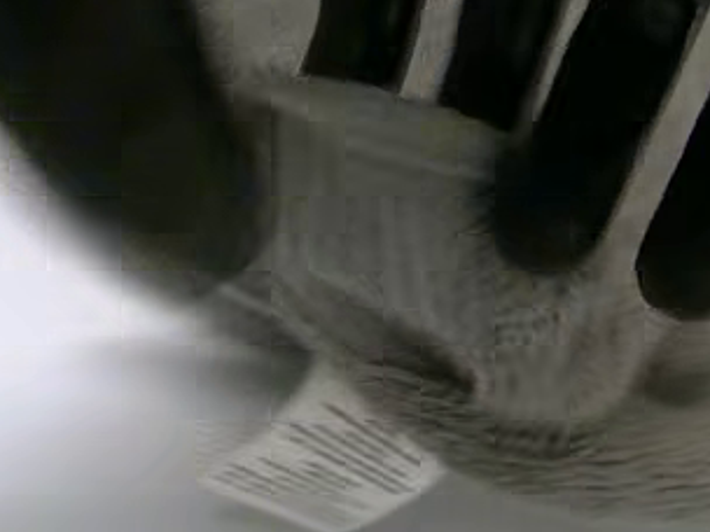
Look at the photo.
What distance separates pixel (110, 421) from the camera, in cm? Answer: About 22 cm
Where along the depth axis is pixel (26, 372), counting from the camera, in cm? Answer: About 23 cm
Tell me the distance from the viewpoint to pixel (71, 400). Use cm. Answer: About 22 cm
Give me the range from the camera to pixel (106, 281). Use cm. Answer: About 24 cm
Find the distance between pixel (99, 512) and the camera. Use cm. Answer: About 21 cm
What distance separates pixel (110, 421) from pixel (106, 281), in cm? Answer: About 4 cm
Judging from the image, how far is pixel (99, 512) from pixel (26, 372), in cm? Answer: About 4 cm
